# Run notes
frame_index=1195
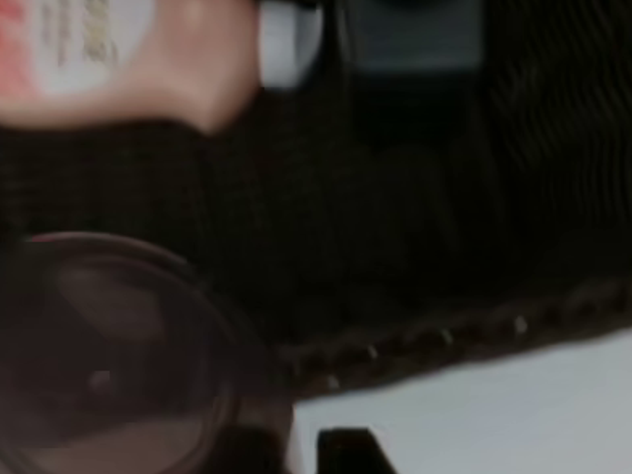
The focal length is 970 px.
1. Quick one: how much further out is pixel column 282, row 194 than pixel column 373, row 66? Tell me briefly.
117mm farther.
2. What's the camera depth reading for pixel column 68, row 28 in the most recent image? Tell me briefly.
Depth: 302mm.
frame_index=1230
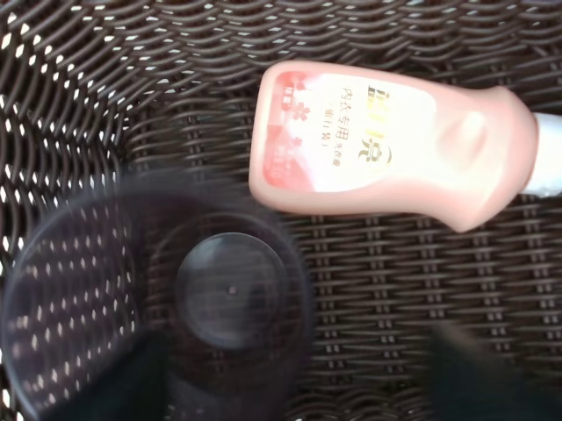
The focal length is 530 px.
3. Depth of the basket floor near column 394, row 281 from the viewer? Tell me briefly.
201mm, roughly.
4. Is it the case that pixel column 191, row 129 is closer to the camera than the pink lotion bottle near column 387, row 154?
No.
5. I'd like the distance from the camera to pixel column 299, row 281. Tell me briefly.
Around 206mm.
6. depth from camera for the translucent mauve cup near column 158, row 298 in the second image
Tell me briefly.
Roughly 213mm.
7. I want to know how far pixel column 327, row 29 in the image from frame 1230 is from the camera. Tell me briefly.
About 189mm from the camera.
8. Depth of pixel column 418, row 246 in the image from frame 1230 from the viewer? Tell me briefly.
Close to 201mm.
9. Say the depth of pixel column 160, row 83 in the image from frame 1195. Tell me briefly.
Approximately 304mm.
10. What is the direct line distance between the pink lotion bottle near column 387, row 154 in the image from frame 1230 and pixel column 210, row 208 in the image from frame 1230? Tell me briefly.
Roughly 77mm in a straight line.
